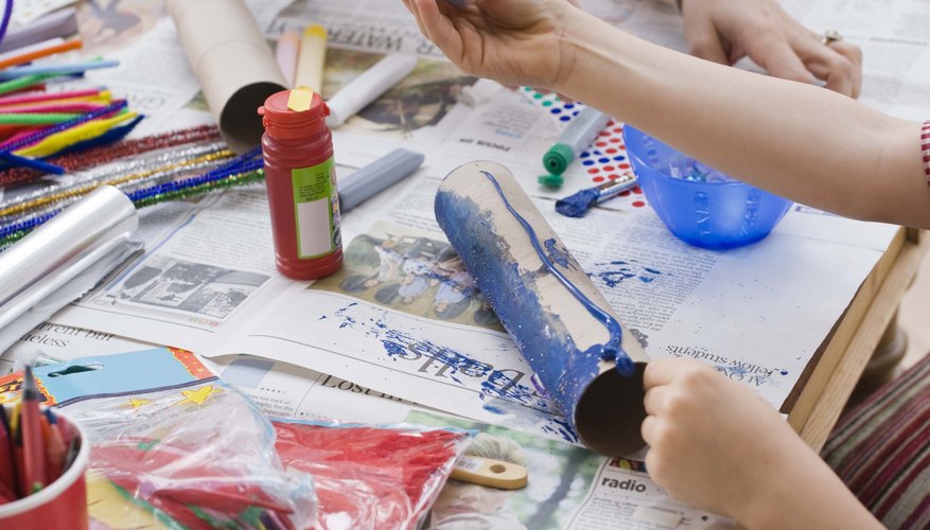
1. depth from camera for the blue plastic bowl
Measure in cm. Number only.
121.1
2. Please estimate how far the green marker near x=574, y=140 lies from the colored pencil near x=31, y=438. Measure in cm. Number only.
68.6
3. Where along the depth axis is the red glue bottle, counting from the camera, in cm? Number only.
116.2
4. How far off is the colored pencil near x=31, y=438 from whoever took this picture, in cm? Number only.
82.0
